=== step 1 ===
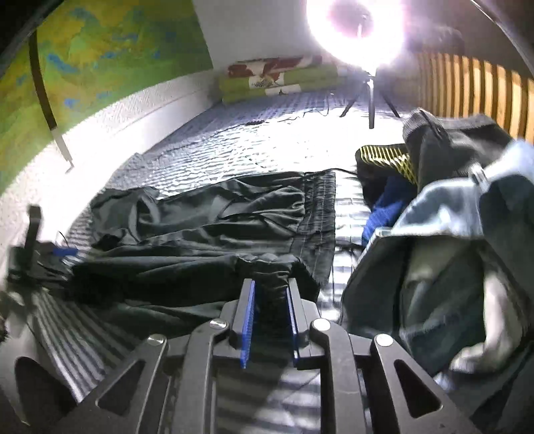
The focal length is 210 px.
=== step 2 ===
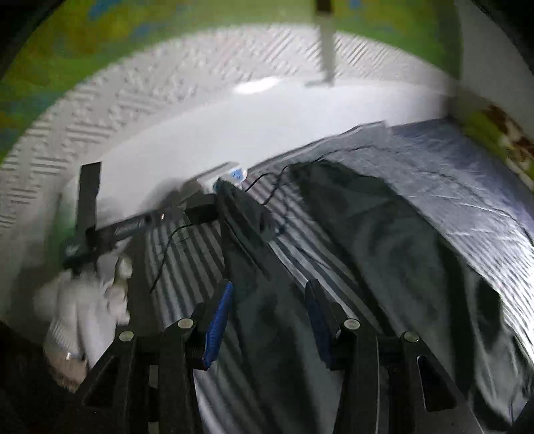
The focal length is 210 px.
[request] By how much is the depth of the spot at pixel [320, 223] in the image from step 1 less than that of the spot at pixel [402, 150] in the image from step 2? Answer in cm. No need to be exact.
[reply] 31 centimetres.
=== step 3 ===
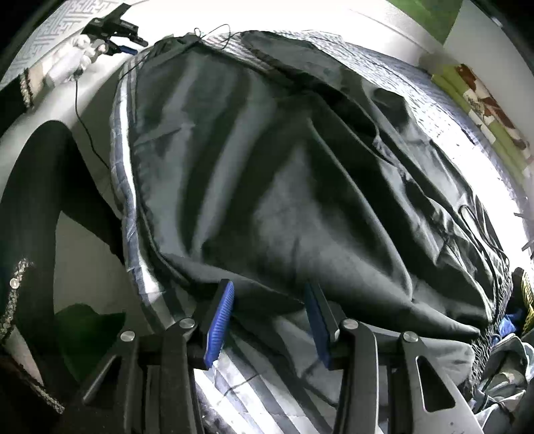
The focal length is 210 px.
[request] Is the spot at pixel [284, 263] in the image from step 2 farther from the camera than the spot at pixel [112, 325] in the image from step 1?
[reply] Yes.
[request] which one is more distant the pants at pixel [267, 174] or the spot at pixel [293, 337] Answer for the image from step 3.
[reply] The pants at pixel [267, 174].
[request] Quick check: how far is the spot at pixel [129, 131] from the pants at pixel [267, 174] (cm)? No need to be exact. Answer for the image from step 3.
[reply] 19 centimetres.
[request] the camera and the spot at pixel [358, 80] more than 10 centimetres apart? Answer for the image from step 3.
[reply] Yes.
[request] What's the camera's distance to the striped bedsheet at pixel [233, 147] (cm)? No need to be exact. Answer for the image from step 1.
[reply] 53 centimetres.
